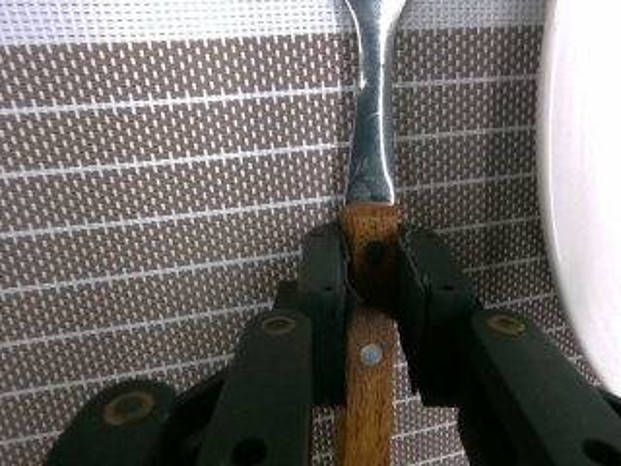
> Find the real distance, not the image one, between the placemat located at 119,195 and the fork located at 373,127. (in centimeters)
About 5.8cm apart.
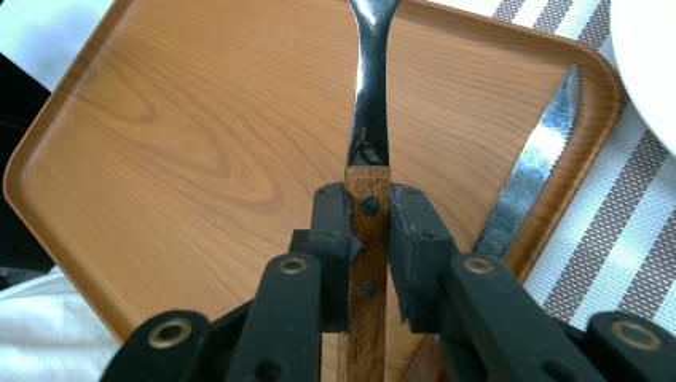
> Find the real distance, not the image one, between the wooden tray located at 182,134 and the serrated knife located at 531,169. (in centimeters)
About 22.1cm apart.
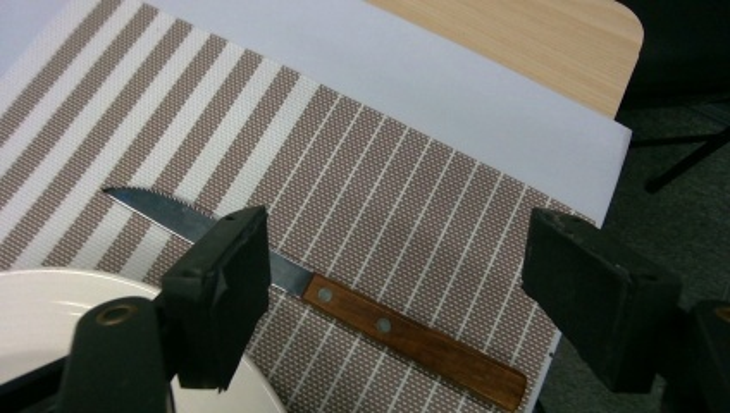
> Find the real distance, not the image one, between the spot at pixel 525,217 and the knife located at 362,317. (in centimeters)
About 9.0cm apart.
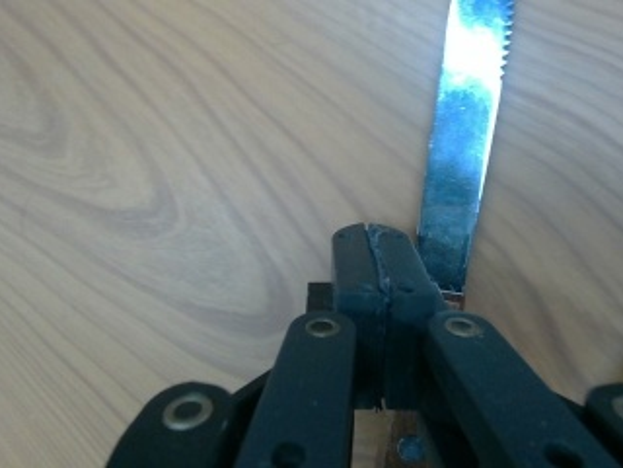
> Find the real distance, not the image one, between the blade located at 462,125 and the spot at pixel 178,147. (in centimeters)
About 8.1cm apart.
